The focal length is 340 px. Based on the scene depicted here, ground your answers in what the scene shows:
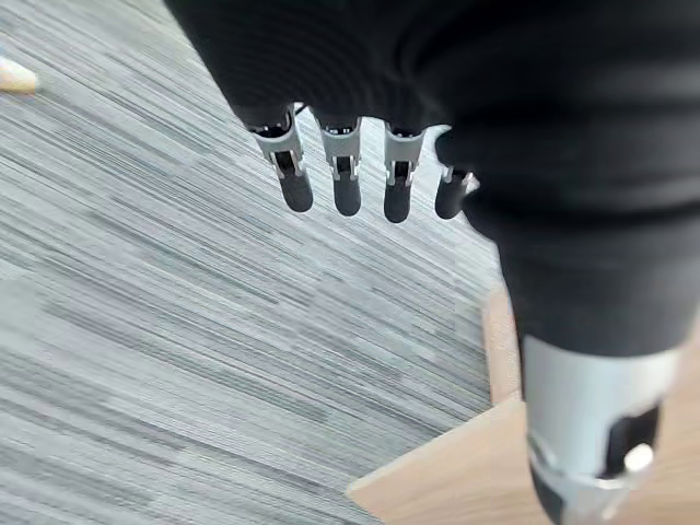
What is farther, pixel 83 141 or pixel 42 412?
pixel 83 141

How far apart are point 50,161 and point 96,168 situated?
0.228 feet

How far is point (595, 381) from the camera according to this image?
61 millimetres

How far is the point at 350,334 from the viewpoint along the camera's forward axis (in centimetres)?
73.2

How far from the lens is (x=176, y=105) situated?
0.780 metres

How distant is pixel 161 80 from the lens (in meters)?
0.790

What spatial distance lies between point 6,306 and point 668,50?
0.733 metres

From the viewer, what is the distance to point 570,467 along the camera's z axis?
0.231ft

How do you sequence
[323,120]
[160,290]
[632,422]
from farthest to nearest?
[160,290]
[323,120]
[632,422]

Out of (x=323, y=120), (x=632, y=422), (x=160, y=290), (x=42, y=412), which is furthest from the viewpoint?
(x=160, y=290)

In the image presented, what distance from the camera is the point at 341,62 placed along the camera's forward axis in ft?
0.221

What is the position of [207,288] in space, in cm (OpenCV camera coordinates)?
(-28.1, 1.1, 64.2)

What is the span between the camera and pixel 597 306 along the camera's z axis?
5.5 centimetres

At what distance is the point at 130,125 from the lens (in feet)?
2.328

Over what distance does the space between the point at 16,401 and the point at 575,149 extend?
0.665m

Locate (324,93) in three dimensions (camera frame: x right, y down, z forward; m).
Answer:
(-0.007, -0.042, 0.076)

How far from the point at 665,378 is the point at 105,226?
0.752 m

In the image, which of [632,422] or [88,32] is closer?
[632,422]

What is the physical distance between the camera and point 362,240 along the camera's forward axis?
85.2cm

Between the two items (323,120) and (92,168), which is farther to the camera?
(92,168)

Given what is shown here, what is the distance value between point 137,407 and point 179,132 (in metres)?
0.569

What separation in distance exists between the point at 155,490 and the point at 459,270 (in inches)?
31.85

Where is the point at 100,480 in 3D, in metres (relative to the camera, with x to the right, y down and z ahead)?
(-0.348, 0.268, 0.462)
